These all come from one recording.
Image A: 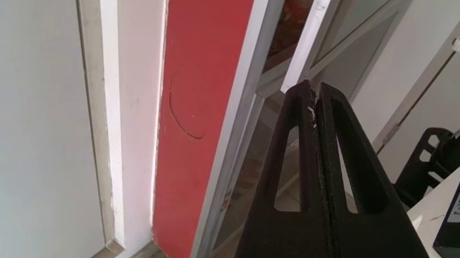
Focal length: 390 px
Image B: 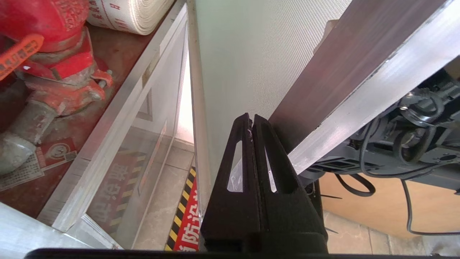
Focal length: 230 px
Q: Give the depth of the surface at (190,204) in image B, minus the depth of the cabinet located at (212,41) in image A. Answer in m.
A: 0.834 meters
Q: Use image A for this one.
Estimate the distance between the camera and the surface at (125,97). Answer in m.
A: around 0.633 meters
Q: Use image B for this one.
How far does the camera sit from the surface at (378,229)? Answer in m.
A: around 1.530 meters
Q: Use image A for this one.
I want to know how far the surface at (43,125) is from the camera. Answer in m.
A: around 0.601 meters
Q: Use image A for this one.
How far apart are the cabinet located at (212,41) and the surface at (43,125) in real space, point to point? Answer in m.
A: around 0.276 meters
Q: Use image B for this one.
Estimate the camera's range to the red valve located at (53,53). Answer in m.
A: around 0.288 meters
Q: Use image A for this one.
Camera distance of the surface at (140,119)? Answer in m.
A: around 0.692 meters
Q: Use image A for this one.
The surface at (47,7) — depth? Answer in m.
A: around 0.488 meters
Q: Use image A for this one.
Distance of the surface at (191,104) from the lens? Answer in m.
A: around 0.645 meters
